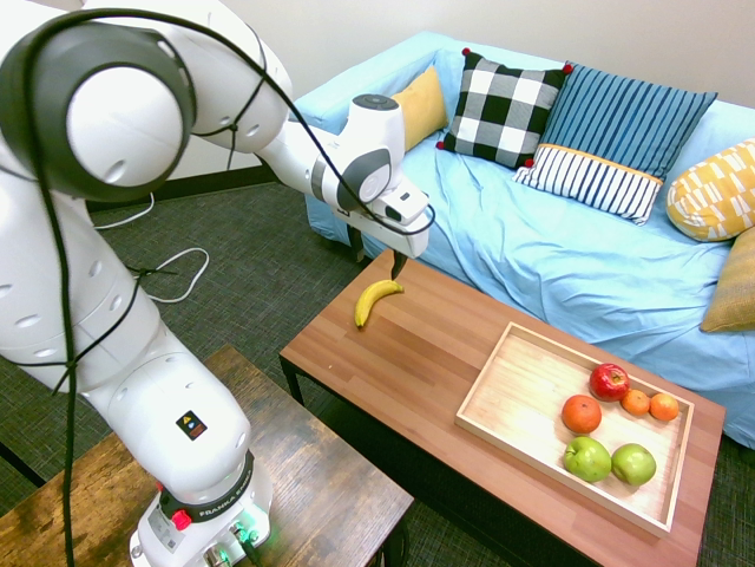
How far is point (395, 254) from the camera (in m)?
0.88
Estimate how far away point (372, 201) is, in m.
0.70
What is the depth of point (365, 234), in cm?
93.7
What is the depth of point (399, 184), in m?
0.78
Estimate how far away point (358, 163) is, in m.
0.66
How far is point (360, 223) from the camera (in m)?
0.88
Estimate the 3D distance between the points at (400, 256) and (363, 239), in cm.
10.3
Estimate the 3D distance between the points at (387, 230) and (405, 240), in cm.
3.8
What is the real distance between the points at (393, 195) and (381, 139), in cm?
11.4
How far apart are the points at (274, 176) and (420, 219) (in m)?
0.25
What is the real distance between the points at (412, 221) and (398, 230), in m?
0.04
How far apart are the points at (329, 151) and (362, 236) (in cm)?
28.2
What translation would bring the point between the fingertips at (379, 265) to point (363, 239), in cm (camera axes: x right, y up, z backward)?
-3.0, 5.1, 1.7
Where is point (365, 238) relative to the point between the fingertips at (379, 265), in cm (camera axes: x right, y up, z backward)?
-2.8, 5.3, 1.6
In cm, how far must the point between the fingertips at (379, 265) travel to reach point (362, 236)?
6.9
